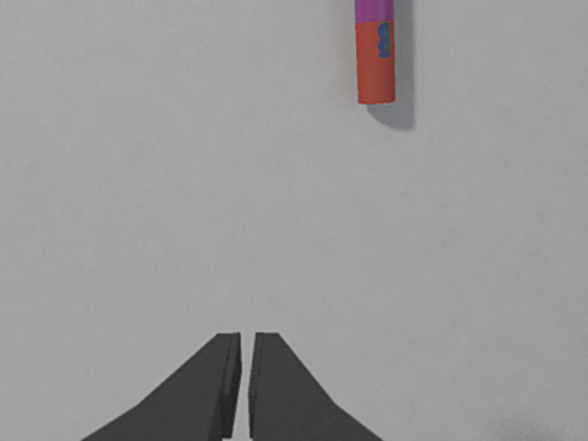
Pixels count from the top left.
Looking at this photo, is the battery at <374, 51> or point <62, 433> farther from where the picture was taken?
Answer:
Point <62, 433> is the more distant one.
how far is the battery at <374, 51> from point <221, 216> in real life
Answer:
Around 91 mm.
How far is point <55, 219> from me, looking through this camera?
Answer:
The camera is 229 mm from point <55, 219>.
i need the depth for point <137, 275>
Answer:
About 237 mm from the camera.
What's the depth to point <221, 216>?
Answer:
Approximately 228 mm.
